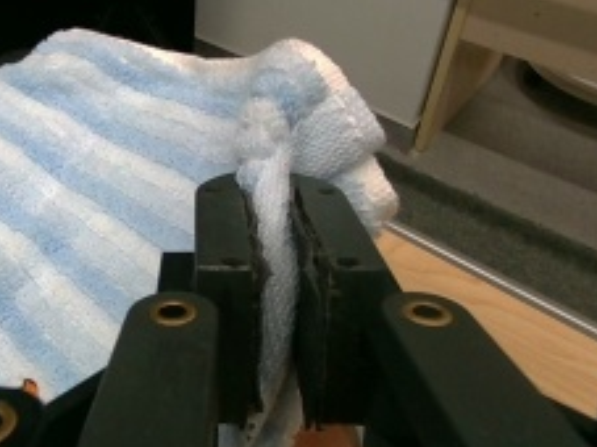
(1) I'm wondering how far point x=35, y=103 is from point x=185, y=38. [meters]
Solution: 1.299 meters.
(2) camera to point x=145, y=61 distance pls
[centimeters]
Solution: 18.0 centimeters.
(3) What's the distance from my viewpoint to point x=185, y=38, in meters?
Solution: 1.376 meters.
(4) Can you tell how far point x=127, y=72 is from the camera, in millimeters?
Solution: 177 millimeters.
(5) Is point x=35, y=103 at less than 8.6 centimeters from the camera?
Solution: No.
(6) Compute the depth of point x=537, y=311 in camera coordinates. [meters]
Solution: 0.411 meters.
